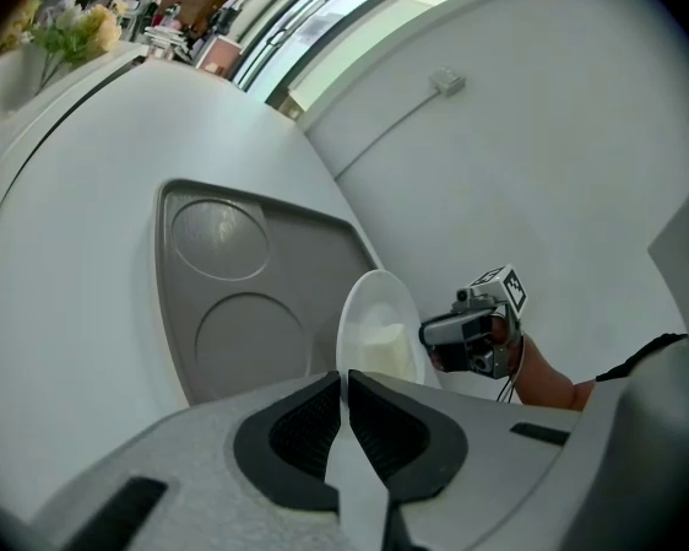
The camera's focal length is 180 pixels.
Q: Depth estimate for the tray at x=236, y=300, please. Give it in centimetres. Number only.
A: 13.4
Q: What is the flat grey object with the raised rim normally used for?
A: Holding or carrying items.
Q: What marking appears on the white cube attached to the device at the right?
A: The cube bears black-and-white square marker patterns.
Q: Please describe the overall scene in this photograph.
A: A gripper with black fingertips extends over a white surface on which a grey tray rests, with a white dish-like object near the fingertips. At the right, a person's arm reaches in with a hand-held device in front of a pale wall. Flowers and assorted items are visible in the background at the upper left.
